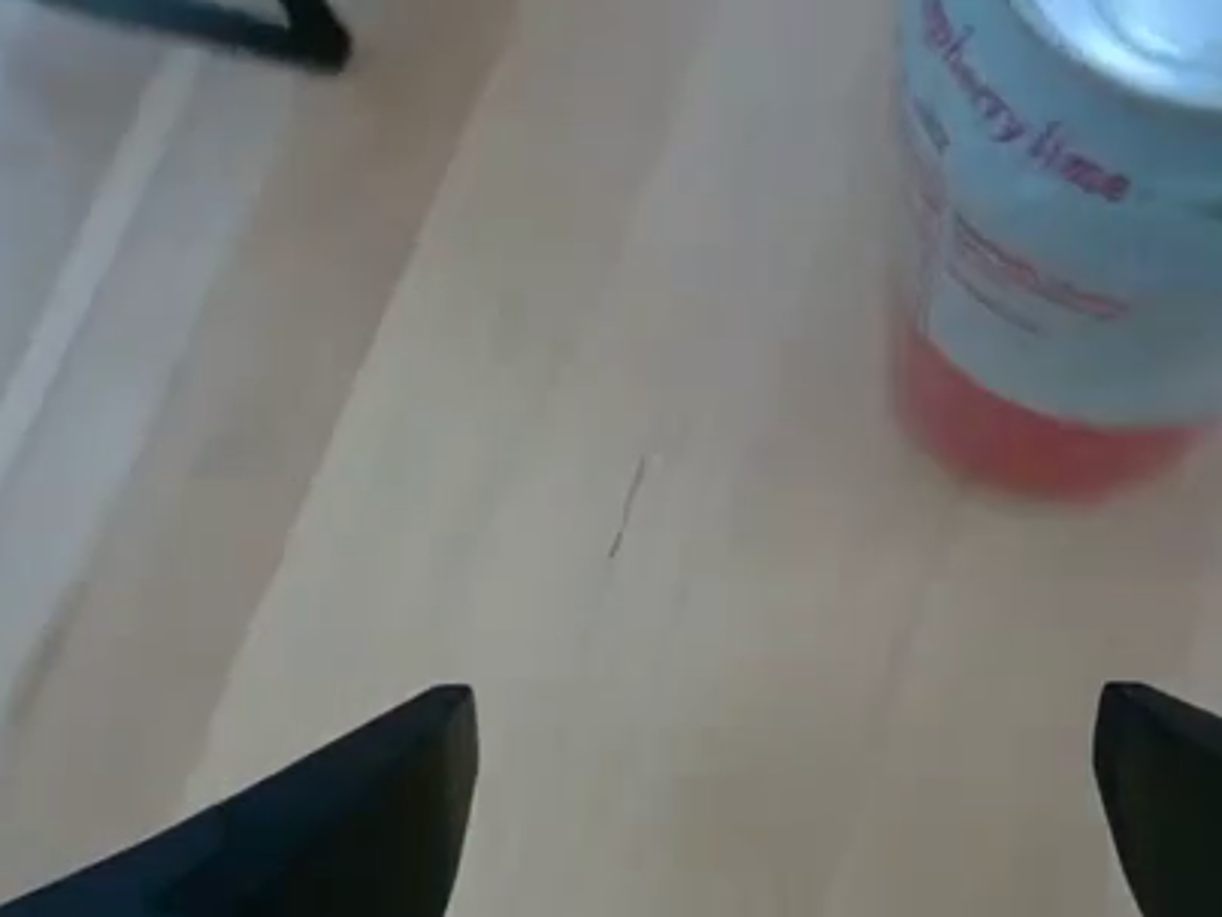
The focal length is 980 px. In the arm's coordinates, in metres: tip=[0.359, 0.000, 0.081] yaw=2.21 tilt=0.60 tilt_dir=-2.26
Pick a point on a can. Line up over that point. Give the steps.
Can: pixel (1187, 155)
Where the gripper would land: (808, 752)
Gap right in the image ≈ 0.042 m
Gap up in the image ≈ 0.048 m
Image right, in the arm's axes = (cos(yaw), sin(yaw)) = (cos(2.21), sin(2.21)) = (-0.597, 0.803)
Image up, in the arm's axes = (-sin(yaw), cos(yaw)) = (-0.803, -0.597)
Move = gap right * image right + gap up * image up = 0.042 * (-0.597, 0.803) + 0.048 * (-0.803, -0.597) = (-0.064, 0.005) m
Target = tip + move = (0.359, 0.000) + (-0.064, 0.005) = (0.295, 0.005) m
Distance to move = sqrt((-0.064)^2 + 0.005^2) = 0.064 m
Lined up before moving (within 0.02 m)? 0.064 >= 0.02, so no
